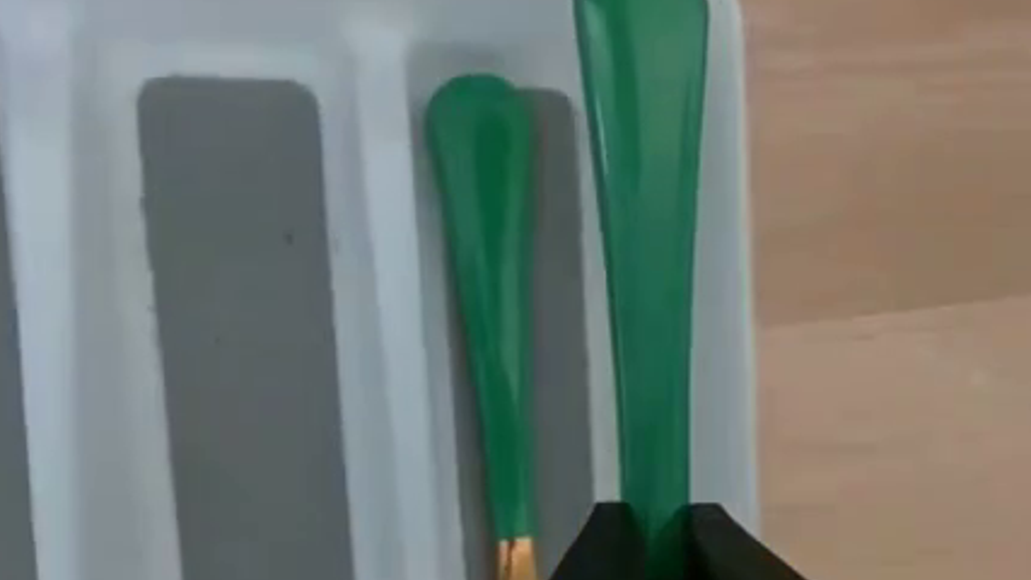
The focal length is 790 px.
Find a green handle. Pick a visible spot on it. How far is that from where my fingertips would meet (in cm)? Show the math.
Where the fingertips would meet: at (649, 533), depth ≈ 10.9 cm
Green handle: at (479, 109), depth ≈ 16.9 cm
Ahead = object depth - fingertip depth = 16.9 - 10.9 = 6.0 cm
Right of the fingertips ≈ -3.1 cm
Down from the fingertips ≈ -8.1 cm
Straight-line distance = √(ahead² + right² + down²) = √(6.0² + (-3.1)² + (-8.1)²) = 10.5 cm
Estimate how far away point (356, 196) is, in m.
0.167
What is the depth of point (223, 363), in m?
0.165
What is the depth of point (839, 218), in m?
0.215
